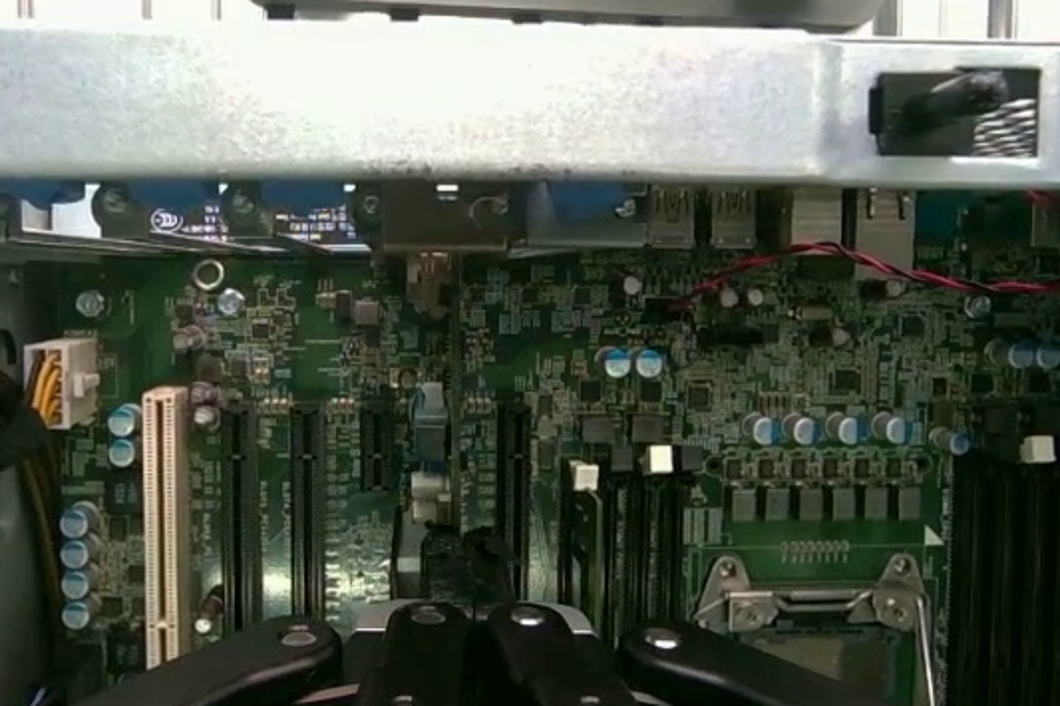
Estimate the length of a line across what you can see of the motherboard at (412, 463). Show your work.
Real size: about 27.4 cm
Endpoints: (61, 448), (953, 487)
Apparent size = sqrt((953 - 61)^2 + (487 - 448)^2) = 893 px
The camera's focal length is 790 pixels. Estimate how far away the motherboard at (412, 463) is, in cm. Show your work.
Depth = focal length * real size / apparent size = 790 * 27.4 / 893 = 24.2 cm
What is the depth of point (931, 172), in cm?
8.8
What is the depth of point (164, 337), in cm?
23.3
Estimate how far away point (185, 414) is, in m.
0.23
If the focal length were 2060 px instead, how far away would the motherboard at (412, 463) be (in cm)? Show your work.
Depth = focal length * real size / apparent size = 2060 * 27.4 / 893 = 63.2 cm
